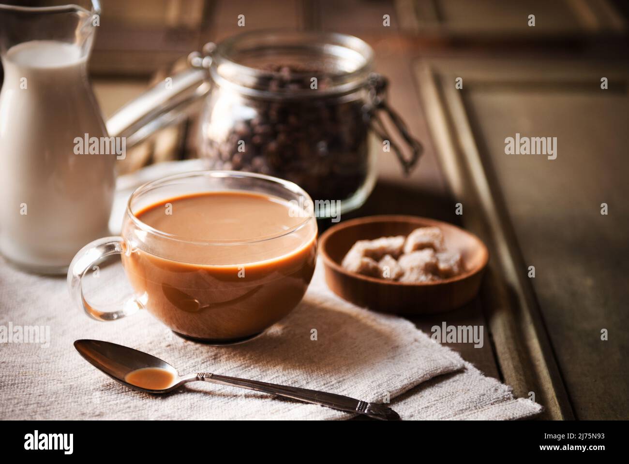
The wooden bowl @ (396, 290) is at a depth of 21.2 inches.
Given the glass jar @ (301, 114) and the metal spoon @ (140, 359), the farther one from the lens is the glass jar.
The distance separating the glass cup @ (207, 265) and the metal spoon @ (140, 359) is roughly 2.1 inches.
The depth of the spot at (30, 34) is 21.3 inches.
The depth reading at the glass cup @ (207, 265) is 19.2 inches.
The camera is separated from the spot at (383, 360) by 20.1 inches.
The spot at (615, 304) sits 22.4 inches from the camera.
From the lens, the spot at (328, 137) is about 24.3 inches away.
